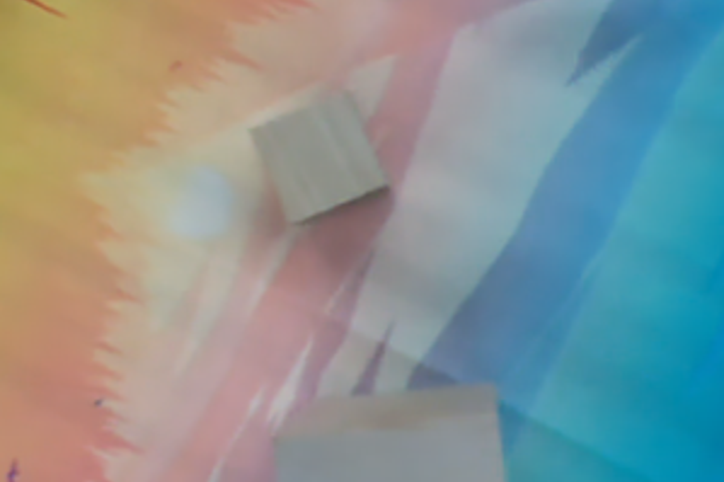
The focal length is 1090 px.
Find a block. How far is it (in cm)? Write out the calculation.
Position in the image: (391, 468)
Edges: (277, 477), (501, 457)
Size in the image = sqrt((501 - 277)^2 + (477 - 457)^2) = 225 px
Physical size ≈ 5.7 cm
Depth = focal length * physical size / size in the image = 1090 * 5.7 / 225 = 27.6 cm
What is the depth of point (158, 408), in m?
0.342
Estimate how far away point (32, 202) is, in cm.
34.5
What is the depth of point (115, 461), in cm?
34.3
